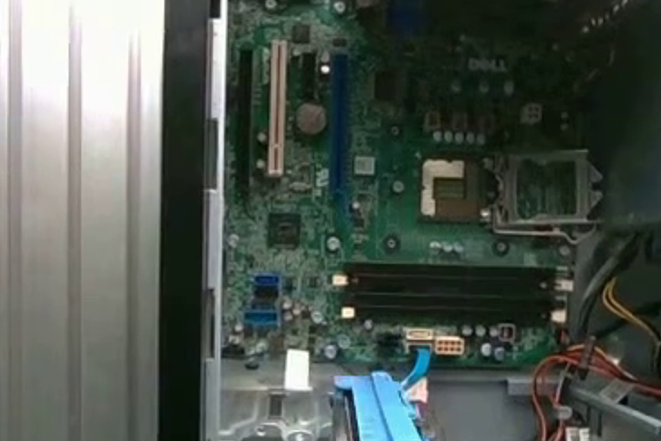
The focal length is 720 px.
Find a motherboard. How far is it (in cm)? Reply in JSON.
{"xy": [412, 194], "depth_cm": 47.9}
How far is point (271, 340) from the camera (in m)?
0.475
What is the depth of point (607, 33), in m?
0.456
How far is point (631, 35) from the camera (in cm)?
42.3
